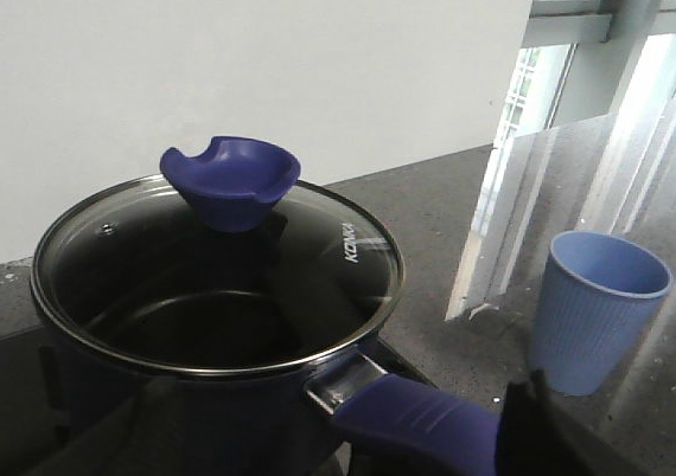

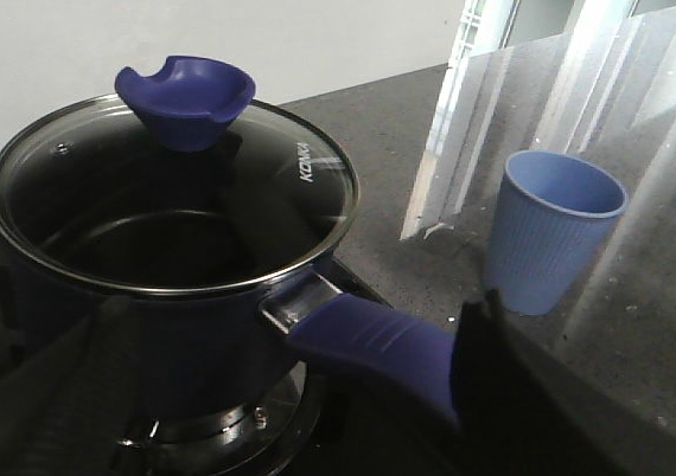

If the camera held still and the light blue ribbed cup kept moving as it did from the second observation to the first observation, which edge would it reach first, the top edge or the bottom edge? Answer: the bottom edge
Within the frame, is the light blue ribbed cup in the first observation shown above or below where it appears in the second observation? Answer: below
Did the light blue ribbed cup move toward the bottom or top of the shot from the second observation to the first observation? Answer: bottom
